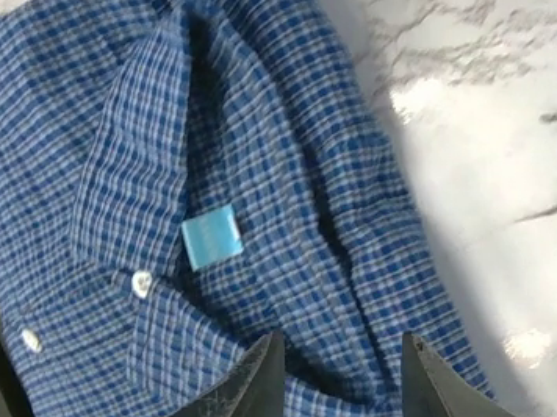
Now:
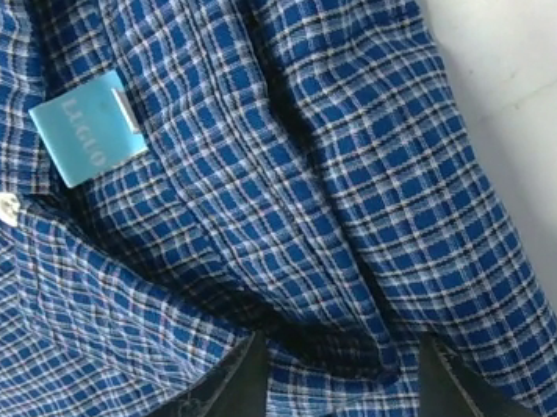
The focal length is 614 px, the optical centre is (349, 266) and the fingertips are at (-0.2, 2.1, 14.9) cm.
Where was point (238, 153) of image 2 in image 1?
[297, 254]
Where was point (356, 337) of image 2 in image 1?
[359, 381]
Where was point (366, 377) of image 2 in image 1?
[365, 405]
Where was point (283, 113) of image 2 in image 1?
[327, 232]
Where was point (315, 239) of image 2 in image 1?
[339, 308]
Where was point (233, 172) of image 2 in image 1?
[293, 265]
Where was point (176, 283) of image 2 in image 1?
[246, 339]
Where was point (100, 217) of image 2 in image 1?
[204, 294]
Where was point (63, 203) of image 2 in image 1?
[178, 284]
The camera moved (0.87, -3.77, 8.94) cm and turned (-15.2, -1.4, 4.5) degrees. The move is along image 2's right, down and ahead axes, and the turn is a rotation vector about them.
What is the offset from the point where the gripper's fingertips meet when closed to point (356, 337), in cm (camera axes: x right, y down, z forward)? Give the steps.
Same point in image 1: (359, 381)
Lens distortion: small
With the camera's turn undone = (359, 381) rotated by (15.2, 1.4, -4.5) degrees = (376, 215)
Disparity in y = 215 − 337 = -122 px
Pixels from centre = 215 − 266 = -51 px
Depth = (focal length × move down − pixels from centre × move ahead) / disparity = (614 × (-3.77) − (-51) × 8.94) / (-122) = (-2314.78 − (-455.94)) / (-122) = -1858.84 / (-122) = 15.2 cm
Right of the camera = (x − centre x) × depth / focal length = (356 − 349) × 15.2 / 614 = 0.2 cm
Down from the camera = (y − centre y) × depth / focal length = (337 − 266) × 15.2 / 614 = 1.8 cm
Offset = (right, down, depth) − fingertips = (0.2, 1.8, 15.2) − (-0.2, 2.1, 14.9) = (0.4, -0.3, 0.3) cm
Would the fingertips close on that exact spot? yes
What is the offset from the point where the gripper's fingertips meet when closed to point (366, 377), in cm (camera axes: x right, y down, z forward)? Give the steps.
Same point in image 1: (365, 405)
Lens distortion: small
With the camera's turn undone = (365, 405) rotated by (15.2, 1.4, -4.5) degrees = (384, 238)
Disparity in y = 238 − 377 = -139 px
Pixels from centre = 238 − 266 = -28 px
Depth = (focal length × move down − pixels from centre × move ahead) / disparity = (614 × (-3.77) − (-28) × 8.94) / (-139) = (-2314.78 − (-250.32)) / (-139) = -2064.46 / (-139) = 14.9 cm
Right of the camera = (x − centre x) × depth / focal length = (366 − 349) × 14.9 / 614 = 0.4 cm
Down from the camera = (y − centre y) × depth / focal length = (377 − 266) × 14.9 / 614 = 2.7 cm
Offset = (right, down, depth) − fingertips = (0.4, 2.7, 14.9) − (-0.2, 2.1, 14.9) = (0.6, 0.6, 0.0) cm
Would the fingertips close on that exact spot? yes
